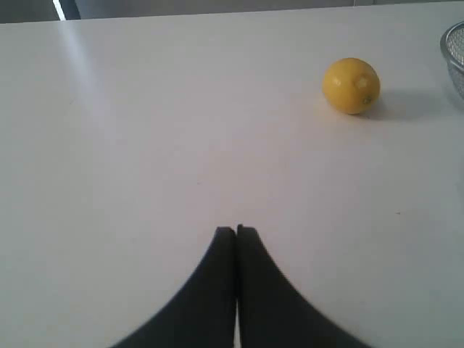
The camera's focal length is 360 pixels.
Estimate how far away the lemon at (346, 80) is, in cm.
39.8
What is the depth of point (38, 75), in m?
0.55
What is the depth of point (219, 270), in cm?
8.8
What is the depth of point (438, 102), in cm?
42.3
